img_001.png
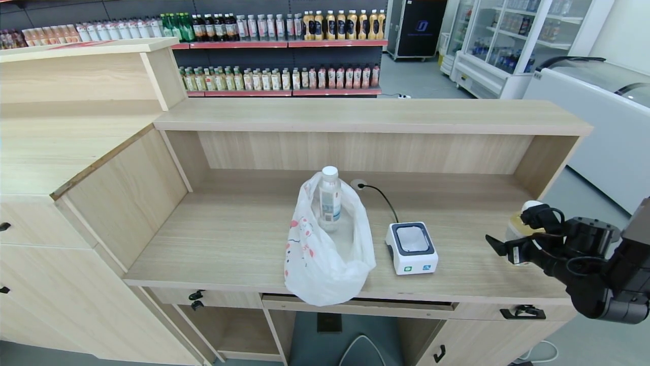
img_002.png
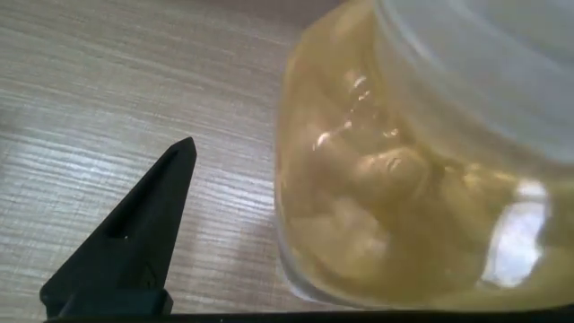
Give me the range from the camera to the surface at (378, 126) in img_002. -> ~24.3 centimeters
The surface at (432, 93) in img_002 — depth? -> ~26.0 centimeters
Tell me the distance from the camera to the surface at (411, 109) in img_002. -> ~25.5 centimeters
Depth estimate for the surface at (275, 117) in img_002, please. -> ~21.7 centimeters
